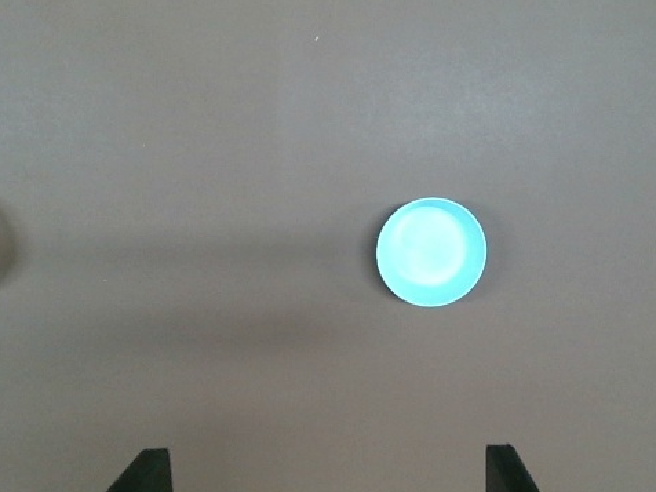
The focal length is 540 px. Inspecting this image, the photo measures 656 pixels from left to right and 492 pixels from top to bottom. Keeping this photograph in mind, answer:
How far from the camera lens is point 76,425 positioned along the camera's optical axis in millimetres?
680

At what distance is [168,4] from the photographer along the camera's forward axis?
0.594m

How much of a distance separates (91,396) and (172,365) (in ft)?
0.367

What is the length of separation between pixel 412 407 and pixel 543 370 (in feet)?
0.543

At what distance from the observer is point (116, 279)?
64.7cm

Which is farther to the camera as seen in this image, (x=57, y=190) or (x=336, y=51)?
(x=57, y=190)

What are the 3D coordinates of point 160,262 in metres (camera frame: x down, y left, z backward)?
(0.020, 0.195, -0.640)

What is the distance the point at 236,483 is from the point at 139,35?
545mm

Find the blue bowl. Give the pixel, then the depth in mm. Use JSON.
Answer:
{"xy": [430, 254], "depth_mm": 606}

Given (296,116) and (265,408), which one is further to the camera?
(265,408)

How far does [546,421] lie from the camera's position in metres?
0.635

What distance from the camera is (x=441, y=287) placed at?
0.603m

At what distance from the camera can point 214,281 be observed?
0.638 m

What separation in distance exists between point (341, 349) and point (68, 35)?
46.6 cm

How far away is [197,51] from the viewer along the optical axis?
599mm

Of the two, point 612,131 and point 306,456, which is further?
point 306,456

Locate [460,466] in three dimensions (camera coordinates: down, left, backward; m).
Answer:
(0.278, -0.167, -0.652)

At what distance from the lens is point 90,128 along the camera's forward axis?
2.038 feet
